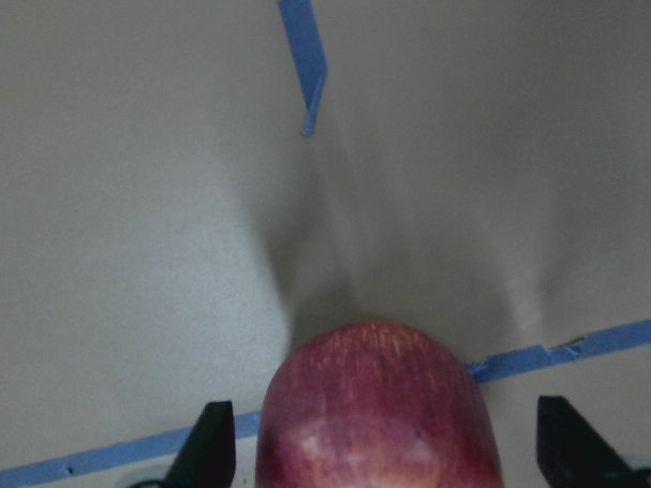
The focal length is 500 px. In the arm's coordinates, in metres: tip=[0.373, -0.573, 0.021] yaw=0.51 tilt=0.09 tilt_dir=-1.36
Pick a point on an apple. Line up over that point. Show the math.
Apple: at (378, 413)
Going straight down, the gripper lands at: (379, 375)
Gap right in the image ≈ -0.002 m
Gap up in the image ≈ 0.017 m, after correcting for the viewing angle (in raw pixels, the point is below the landing spot)
Image right, in the arm's axes = (cos(yaw), sin(yaw)) = (cos(0.51), sin(0.51)) = (0.873, 0.488)
Image up, in the arm's axes = (-sin(yaw), cos(yaw)) = (-0.488, 0.873)
Move = gap right · image right + gap up · image up = -0.002 · (0.873, 0.488) + 0.017 · (-0.488, 0.873) = (-0.010, 0.014) m
New position = tip + move = (0.373, -0.573) + (-0.010, 0.014) = (0.363, -0.559) m
Length of the move = √((-0.010)² + 0.014²) = 0.017 m
Lined up before the move (within 0.02 m)? 0.017 < 0.02, so yes
